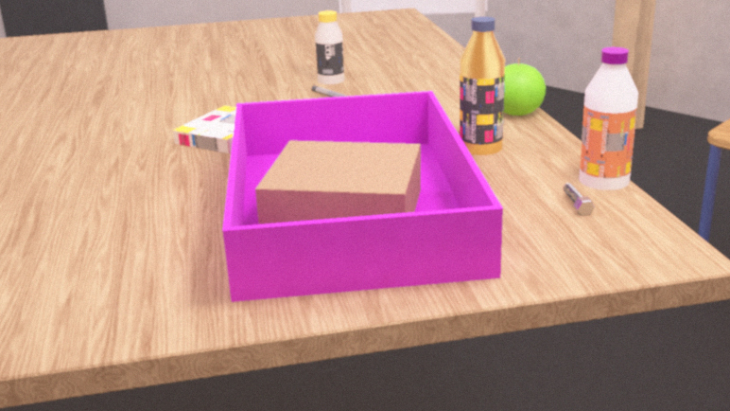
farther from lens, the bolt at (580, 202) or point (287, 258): the bolt at (580, 202)
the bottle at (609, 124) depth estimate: 38.2 inches
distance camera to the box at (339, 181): 35.5 inches
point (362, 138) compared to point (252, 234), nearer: point (252, 234)
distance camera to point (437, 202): 38.8 inches
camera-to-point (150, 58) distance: 64.8 inches
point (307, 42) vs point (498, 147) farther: point (307, 42)
